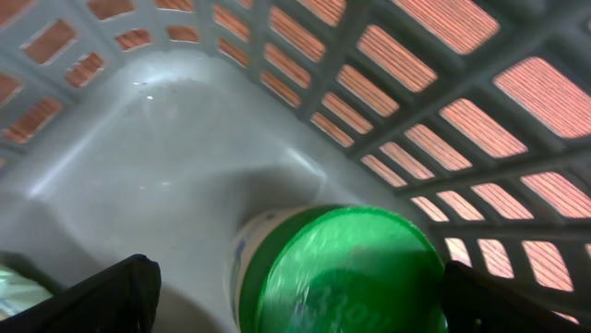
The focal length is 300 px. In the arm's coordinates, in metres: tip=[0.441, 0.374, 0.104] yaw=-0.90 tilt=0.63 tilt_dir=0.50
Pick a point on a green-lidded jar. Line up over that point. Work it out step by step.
Green-lidded jar: pixel (342, 272)
Where the gripper would land: (293, 273)
Error right in the picture ~ 0.013 m
Error up in the picture ~ 0.002 m
Picture right, in the arm's axes = (cos(yaw), sin(yaw)) = (cos(-0.90), sin(-0.90)) = (0.622, -0.783)
Picture up, in the arm's axes = (-sin(yaw), cos(yaw)) = (0.783, 0.622)
Move = error right * picture right + error up * picture up = 0.013 * (0.622, -0.783) + 0.002 * (0.783, 0.622) = (0.010, -0.009) m
Target = tip + move = (0.441, 0.374) + (0.010, -0.009) = (0.451, 0.365) m
Distance to move = sqrt(0.010**2 + (-0.009)**2) = 0.013 m
Already lined up (within 0.02 m)? 0.013 < 0.02, so yes
